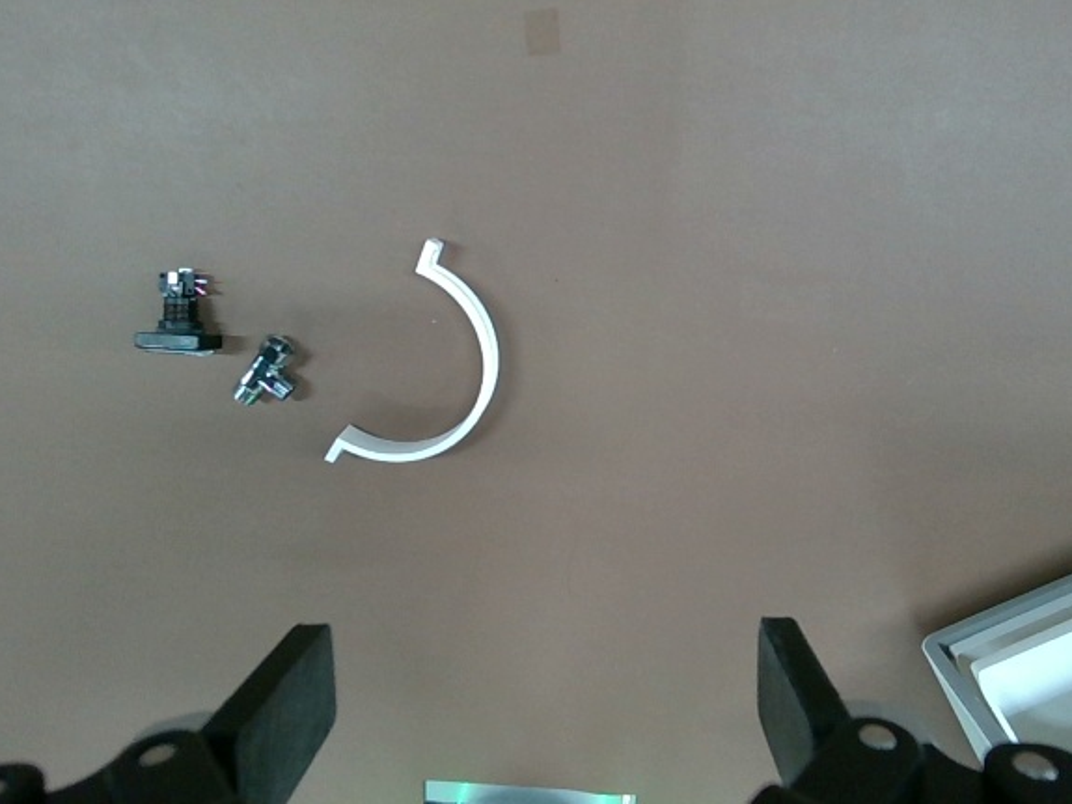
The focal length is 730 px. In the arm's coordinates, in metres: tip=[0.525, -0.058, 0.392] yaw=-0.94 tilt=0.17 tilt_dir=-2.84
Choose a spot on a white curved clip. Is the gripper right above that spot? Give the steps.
White curved clip: pixel (489, 355)
Spot straight below the gripper: (608, 319)
Error right in the image ≈ -0.090 m
Error up in the image ≈ -0.023 m
Image right, in the arm's axes = (cos(yaw), sin(yaw)) = (cos(-0.94), sin(-0.94)) = (0.590, -0.808)
Image up, in the arm's axes = (-sin(yaw), cos(yaw)) = (0.808, 0.590)
Move = error right × image right + error up × image up = -0.090 × (0.590, -0.808) + (-0.023) × (0.808, 0.590) = (-0.072, 0.059) m
Target = tip + move = (0.525, -0.058) + (-0.072, 0.059) = (0.453, 0.001) m
Length of the move = √((-0.072)² + 0.059²) = 0.093 m
Lined up (within 0.02 m)? 0.093 ≥ 0.02, so no
